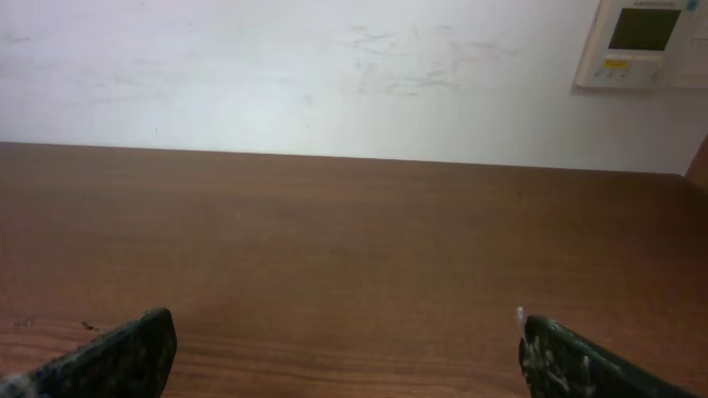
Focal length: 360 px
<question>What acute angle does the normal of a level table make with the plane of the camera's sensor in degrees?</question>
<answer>30 degrees</answer>
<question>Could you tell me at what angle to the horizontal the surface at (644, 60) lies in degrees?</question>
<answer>89 degrees</answer>
